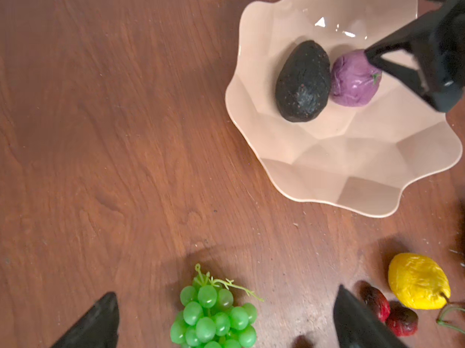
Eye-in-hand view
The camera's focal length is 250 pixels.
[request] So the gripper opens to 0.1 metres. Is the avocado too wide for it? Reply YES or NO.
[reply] NO
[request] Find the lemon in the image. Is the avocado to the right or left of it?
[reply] left
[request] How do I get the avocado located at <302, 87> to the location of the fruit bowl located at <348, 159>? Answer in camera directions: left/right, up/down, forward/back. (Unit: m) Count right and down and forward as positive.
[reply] (0.062, 0.072, 0.030)
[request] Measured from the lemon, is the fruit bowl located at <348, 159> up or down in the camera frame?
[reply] up
